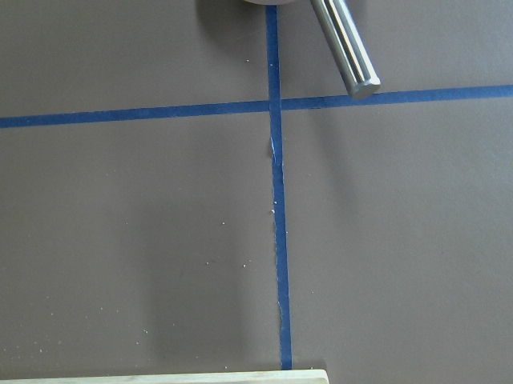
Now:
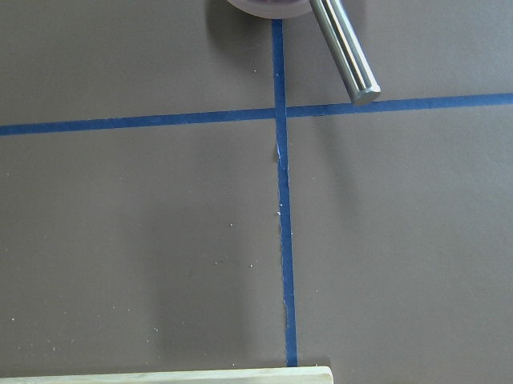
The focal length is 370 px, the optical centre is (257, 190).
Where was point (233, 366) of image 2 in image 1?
[226, 368]
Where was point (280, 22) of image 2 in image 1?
[275, 8]
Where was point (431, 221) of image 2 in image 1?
[432, 219]
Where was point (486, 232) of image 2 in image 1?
[490, 231]
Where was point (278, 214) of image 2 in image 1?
[272, 212]
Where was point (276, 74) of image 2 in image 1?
[270, 64]
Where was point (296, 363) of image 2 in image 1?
[290, 366]
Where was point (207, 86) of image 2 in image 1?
[197, 77]
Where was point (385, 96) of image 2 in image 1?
[385, 87]
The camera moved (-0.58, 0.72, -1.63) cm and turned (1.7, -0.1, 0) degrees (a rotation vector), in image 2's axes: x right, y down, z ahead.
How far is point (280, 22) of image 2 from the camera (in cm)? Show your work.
In image 1: (275, 8)
Lens distortion: small
With the camera's turn undone = (275, 8) rotated by (-1.7, 0.1, 0) degrees = (275, 21)
Disparity in x = 275 - 280 = -5 px, too small to triangulate
Estimated depth ≈ 35.2 cm
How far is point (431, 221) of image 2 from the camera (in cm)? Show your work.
In image 1: (432, 219)
Lens distortion: small
With the camera's turn undone = (432, 219) rotated by (-1.7, 0.1, 0) degrees = (433, 230)
Disparity in y = 230 - 221 = 9 px, too small to triangulate
Estimated depth ≈ 34.0 cm
